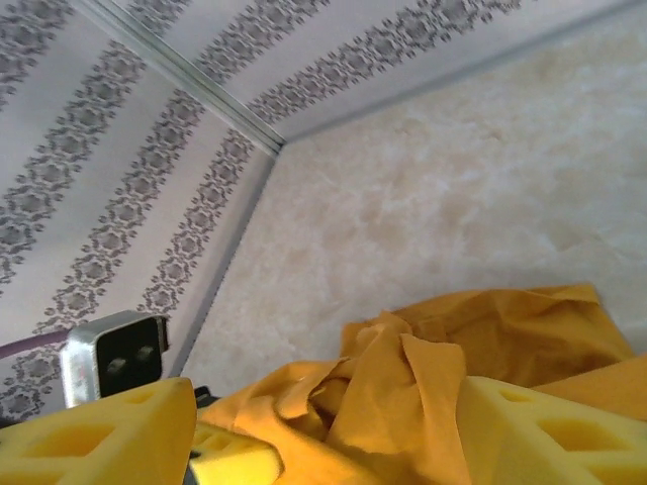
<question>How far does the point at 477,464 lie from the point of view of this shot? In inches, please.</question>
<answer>3.1 inches.</answer>
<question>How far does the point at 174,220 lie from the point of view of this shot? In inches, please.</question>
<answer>31.6 inches.</answer>
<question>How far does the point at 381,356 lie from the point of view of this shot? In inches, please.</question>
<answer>8.5 inches.</answer>
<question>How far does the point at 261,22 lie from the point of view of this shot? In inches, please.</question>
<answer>25.0 inches.</answer>
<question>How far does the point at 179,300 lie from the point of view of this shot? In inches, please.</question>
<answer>31.8 inches.</answer>
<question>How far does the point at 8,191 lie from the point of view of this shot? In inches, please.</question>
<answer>24.9 inches.</answer>
